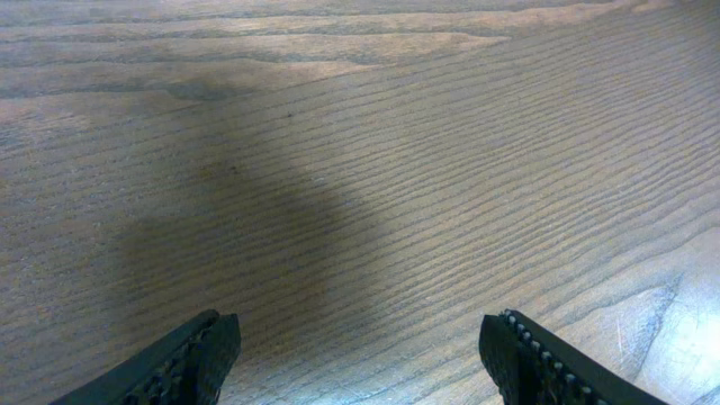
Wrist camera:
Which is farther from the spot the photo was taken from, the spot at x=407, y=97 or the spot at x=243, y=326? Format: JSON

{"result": "spot at x=407, y=97"}

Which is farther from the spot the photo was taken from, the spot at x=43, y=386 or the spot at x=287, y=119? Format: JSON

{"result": "spot at x=287, y=119"}

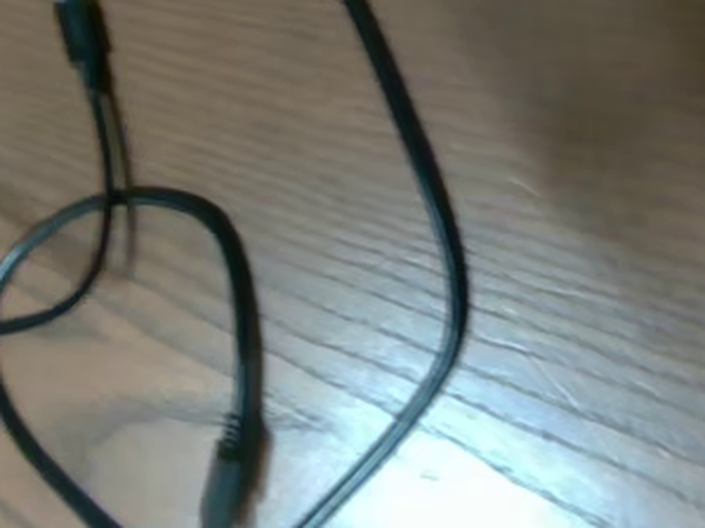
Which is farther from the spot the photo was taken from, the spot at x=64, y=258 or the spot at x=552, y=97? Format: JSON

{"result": "spot at x=64, y=258"}

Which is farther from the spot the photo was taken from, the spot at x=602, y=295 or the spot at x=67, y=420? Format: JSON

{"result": "spot at x=67, y=420"}

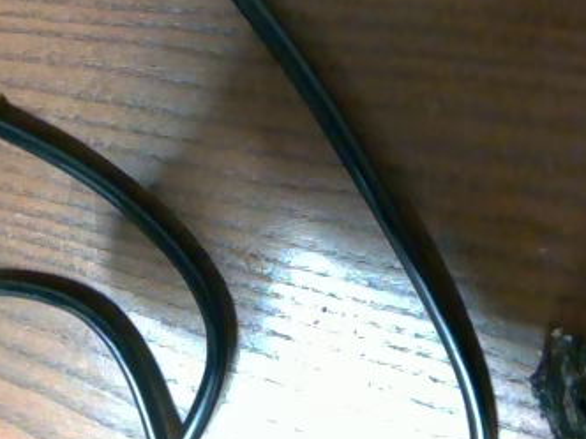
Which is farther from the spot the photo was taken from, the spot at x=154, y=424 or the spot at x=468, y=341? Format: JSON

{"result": "spot at x=154, y=424"}

